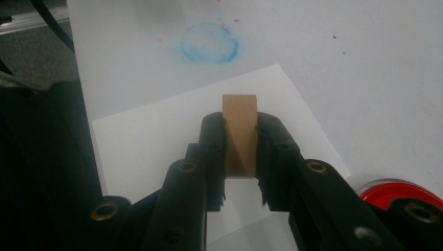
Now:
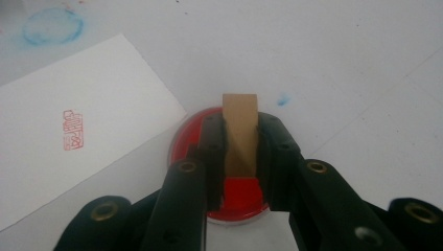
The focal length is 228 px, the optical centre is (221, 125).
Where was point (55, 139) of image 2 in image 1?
hidden
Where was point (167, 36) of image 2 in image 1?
[326, 76]
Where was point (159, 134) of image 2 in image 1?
hidden
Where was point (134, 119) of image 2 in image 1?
hidden
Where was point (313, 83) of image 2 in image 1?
out of view
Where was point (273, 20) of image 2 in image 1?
out of view
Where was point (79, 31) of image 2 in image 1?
[235, 53]
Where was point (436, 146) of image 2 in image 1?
out of view
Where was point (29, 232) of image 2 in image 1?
out of view
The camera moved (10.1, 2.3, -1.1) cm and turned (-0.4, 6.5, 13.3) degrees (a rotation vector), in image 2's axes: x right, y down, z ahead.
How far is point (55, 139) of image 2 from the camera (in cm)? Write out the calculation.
Same point in image 1: hidden, so can't triangulate
Depth by eye ≈ 15.7 cm
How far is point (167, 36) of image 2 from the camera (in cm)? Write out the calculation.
Same point in image 1: (326, 76)
Lens distortion: small
With the camera's turn undone = (326, 76) rotated by (0.4, -6.5, -13.3) degrees = (283, 57)
Parallax in x = 283 - 167 = 116 px
Pixels from centre = 283 - 221 = 62 px
Depth = (focal length * move right - pixels from centre * move ahead) / parallax = (228 * 10.1 - 62 * (-1.1)) / 116 = (2302.8 - (-68.2)) / 116 = 2371 / 116 = 20.4 cm
